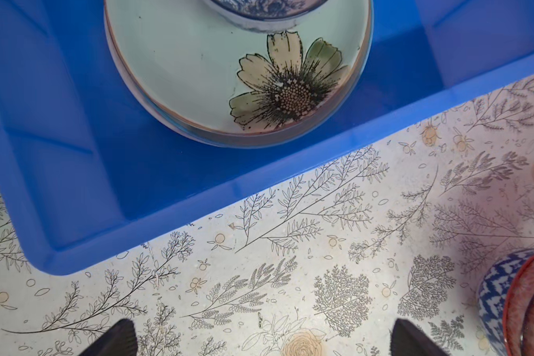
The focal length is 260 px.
wrist-cam end effector alignment to the bin located at (41, 98): 14.4 cm left / 5.6 cm up
the bin located at (41, 98) forward offset from the fingertips along the tool axis: 11.9 cm
